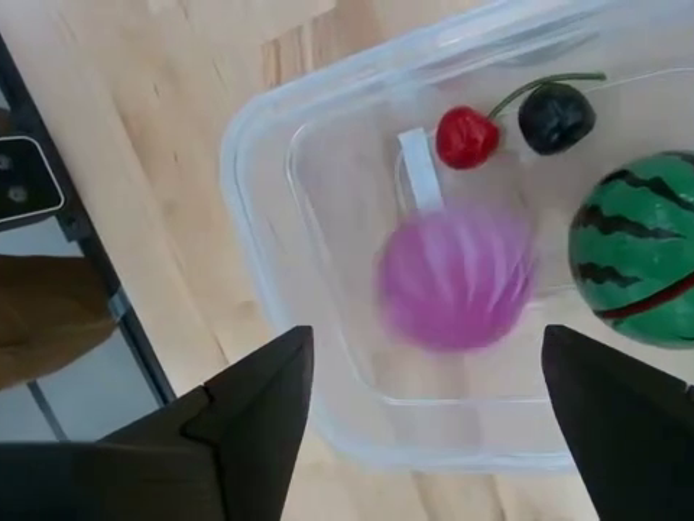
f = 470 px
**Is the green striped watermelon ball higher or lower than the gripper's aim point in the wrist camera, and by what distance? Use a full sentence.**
Relative to where the jaws point in the wrist view, the green striped watermelon ball is 0.016 m up.

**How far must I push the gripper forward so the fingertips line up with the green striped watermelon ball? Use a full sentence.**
Along the tool axis, the green striped watermelon ball sits beyond the tool tip by 0.023 m.

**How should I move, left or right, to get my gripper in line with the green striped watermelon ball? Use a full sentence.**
Measured against the claw, the green striped watermelon ball lies right.

